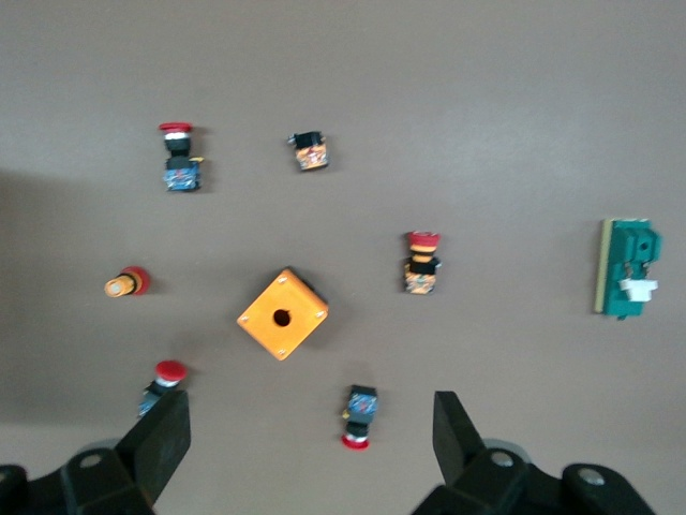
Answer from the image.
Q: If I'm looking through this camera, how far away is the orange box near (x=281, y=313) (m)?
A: roughly 0.486 m
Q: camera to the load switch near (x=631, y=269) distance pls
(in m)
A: roughly 0.495 m
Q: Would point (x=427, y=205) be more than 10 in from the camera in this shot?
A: yes
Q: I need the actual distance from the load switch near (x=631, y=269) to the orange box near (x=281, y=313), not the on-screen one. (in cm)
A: roughly 42.2 cm
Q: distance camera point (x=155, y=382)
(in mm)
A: roughly 529 mm
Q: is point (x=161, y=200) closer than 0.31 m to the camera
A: no
